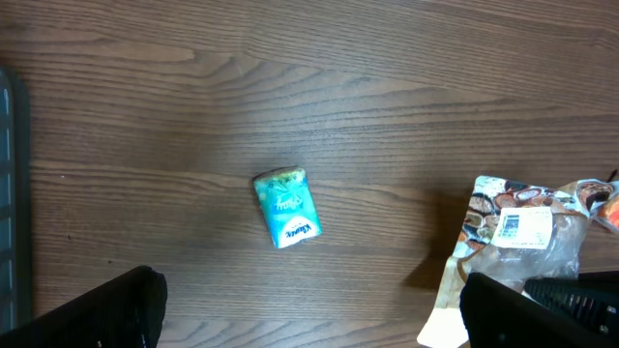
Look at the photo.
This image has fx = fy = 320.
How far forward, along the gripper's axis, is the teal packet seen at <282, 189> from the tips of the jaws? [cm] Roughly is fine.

Roughly 20 cm ahead of the tips.

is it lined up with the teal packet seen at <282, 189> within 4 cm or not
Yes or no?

No

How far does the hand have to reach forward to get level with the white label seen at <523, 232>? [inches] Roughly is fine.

That'd be 6 in.

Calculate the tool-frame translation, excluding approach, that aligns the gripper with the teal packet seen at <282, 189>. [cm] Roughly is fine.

It's 3 cm left and 8 cm down.

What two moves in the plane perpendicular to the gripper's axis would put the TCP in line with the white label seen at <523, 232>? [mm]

The gripper should go 183 mm right and 90 mm down.

